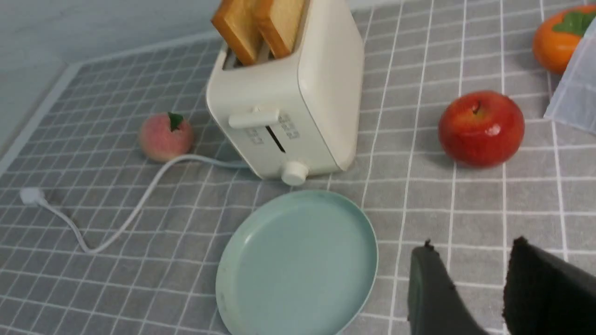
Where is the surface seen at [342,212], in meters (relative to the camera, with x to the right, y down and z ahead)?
(0.041, 0.043, 0.483)

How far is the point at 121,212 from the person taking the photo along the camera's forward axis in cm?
65.1

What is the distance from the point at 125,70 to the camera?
0.943 meters

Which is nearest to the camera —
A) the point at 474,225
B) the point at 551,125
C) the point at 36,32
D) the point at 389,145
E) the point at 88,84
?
the point at 474,225

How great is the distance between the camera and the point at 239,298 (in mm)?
472

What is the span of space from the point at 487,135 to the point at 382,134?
6.12 inches

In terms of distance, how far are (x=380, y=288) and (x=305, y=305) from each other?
0.080 metres

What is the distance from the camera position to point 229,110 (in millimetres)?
433

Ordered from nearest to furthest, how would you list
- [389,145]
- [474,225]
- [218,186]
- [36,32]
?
[474,225], [389,145], [218,186], [36,32]

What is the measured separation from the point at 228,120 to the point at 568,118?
1.165ft

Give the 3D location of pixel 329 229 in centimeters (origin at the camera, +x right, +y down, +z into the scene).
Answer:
(2.6, 6.1, 47.9)

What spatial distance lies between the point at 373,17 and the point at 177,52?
43.2cm

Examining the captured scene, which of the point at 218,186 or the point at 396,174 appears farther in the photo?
the point at 218,186

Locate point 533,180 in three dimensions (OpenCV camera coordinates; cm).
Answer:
(22.7, 0.5, 42.5)

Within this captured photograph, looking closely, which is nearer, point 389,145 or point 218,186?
point 389,145

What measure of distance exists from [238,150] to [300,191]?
96 millimetres

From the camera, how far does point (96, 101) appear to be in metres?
0.910

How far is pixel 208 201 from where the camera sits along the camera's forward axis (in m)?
0.588

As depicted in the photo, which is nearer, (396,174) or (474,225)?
(474,225)

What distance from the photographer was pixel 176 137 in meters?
0.629

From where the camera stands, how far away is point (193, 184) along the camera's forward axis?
62.0 centimetres

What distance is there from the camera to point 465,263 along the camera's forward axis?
401 mm

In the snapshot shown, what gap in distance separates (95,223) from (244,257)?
301 mm
